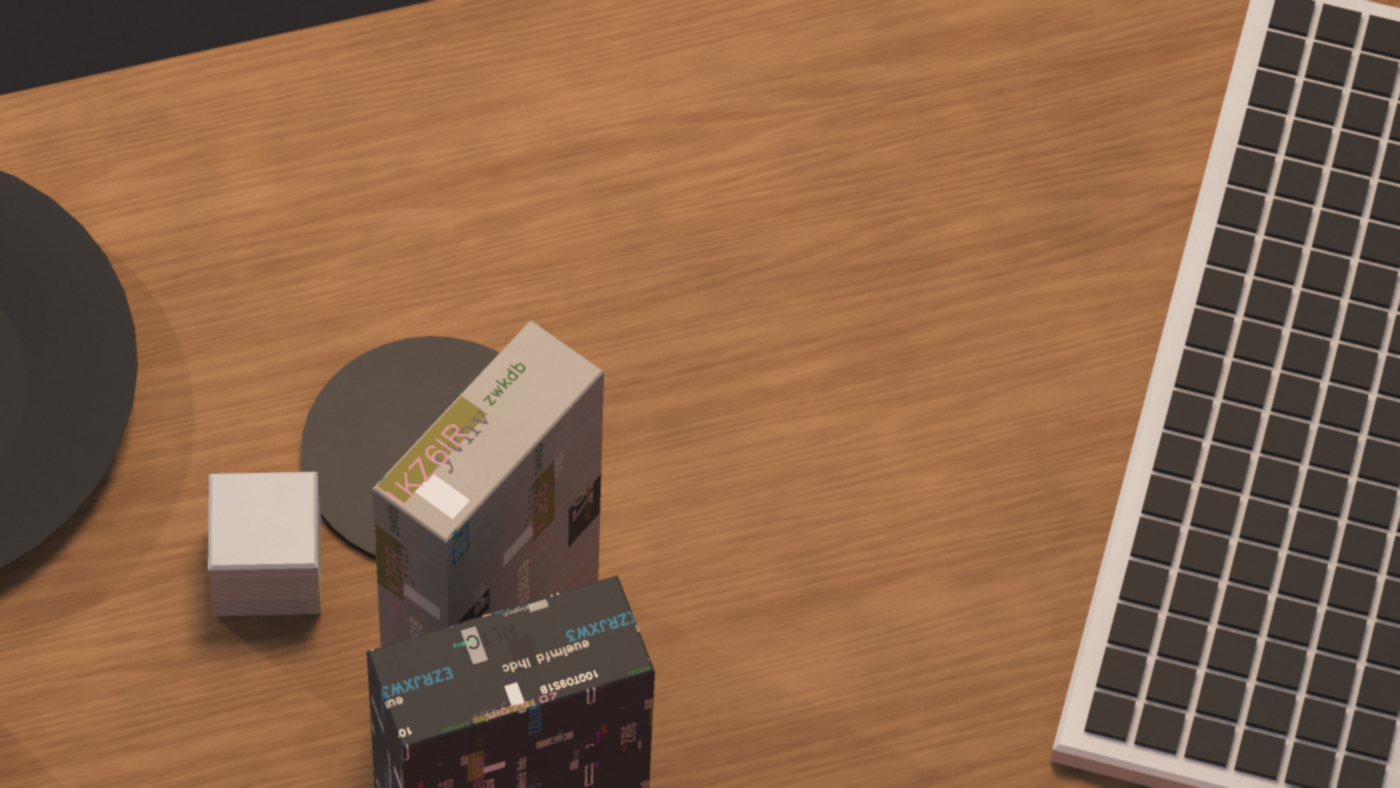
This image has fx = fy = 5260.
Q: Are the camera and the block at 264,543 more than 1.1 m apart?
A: Yes
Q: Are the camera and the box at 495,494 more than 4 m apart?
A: No
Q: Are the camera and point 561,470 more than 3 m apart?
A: No
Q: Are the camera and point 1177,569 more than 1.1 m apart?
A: Yes
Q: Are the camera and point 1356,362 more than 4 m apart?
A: No
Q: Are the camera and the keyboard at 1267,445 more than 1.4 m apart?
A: Yes
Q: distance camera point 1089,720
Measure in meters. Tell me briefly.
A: Somewhere near 1.95 m.
